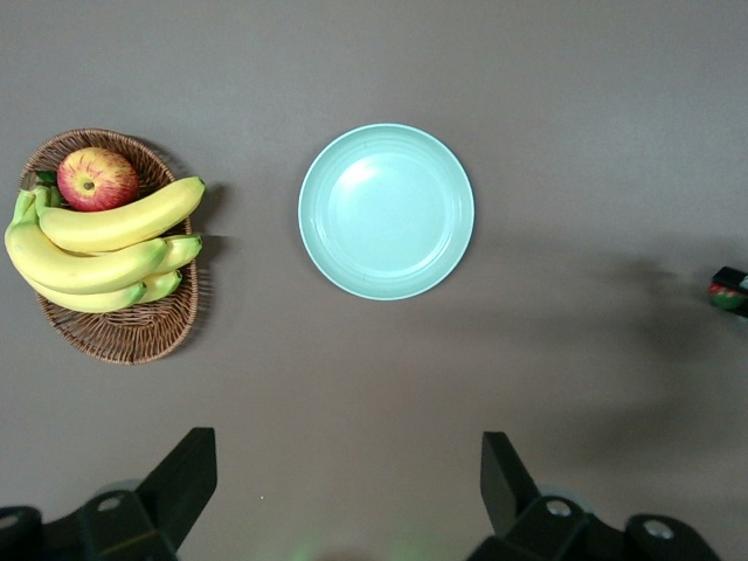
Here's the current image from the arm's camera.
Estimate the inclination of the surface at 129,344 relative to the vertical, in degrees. 57 degrees
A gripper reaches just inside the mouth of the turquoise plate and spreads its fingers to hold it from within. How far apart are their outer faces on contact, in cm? 18.7 centimetres
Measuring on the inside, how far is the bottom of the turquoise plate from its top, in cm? 2.1 centimetres
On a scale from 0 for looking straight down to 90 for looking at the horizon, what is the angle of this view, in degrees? 13 degrees
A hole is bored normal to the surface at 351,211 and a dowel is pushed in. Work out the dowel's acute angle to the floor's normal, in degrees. 1 degree
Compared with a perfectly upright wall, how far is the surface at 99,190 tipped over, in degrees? 84 degrees
